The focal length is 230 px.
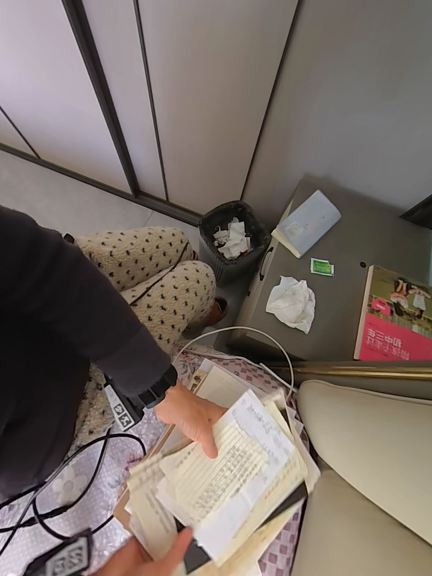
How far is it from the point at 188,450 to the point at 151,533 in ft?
0.373

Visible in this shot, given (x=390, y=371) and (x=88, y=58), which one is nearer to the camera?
(x=390, y=371)

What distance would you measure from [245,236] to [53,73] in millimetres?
781

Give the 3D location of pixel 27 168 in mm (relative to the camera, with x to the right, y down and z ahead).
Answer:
(-956, -608, 1153)

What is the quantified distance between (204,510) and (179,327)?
288mm

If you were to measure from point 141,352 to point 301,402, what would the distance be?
35.1 cm

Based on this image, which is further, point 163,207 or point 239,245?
point 163,207

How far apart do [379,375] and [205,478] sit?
0.962 ft

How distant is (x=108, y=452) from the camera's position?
424 millimetres

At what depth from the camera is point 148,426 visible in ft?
1.422

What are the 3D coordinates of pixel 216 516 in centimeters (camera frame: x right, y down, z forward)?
(0.0, 32.9, 32.7)

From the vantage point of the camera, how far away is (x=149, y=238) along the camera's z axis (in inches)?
20.83

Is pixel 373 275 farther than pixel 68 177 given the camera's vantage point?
No

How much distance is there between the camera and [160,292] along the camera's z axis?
0.472 metres

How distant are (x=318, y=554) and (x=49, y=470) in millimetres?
447

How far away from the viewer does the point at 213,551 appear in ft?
1.035

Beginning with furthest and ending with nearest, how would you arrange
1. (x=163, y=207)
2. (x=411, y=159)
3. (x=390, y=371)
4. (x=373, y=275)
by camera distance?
(x=163, y=207)
(x=411, y=159)
(x=373, y=275)
(x=390, y=371)

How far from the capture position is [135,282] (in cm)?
51.9

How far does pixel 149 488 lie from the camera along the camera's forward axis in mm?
322

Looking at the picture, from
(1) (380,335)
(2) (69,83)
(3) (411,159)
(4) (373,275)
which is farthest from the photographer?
(2) (69,83)

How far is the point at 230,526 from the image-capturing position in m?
0.328

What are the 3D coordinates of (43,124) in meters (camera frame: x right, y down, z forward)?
(-0.682, -0.649, 0.899)

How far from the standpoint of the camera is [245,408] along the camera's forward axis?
0.361 metres
